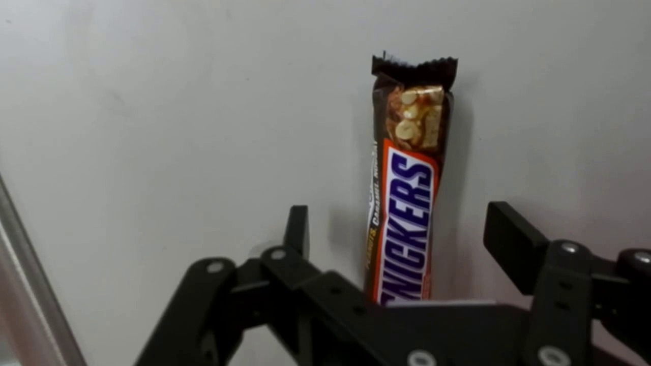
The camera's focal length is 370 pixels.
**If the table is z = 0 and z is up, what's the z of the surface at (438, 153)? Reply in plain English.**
It's 0.8 inches up.

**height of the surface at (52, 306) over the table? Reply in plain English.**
It's 0.0 inches up.

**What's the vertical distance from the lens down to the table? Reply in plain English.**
The camera is at 6.6 inches.

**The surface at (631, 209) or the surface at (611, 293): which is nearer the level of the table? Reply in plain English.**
The surface at (631, 209) is lower.

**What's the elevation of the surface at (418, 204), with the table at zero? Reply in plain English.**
It's 0.9 inches up.

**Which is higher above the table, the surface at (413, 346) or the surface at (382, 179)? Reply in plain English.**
The surface at (413, 346) is higher.

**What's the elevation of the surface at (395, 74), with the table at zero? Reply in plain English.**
Its height is 0.7 inches.

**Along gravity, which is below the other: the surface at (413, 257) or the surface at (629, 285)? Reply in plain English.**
The surface at (413, 257) is lower.

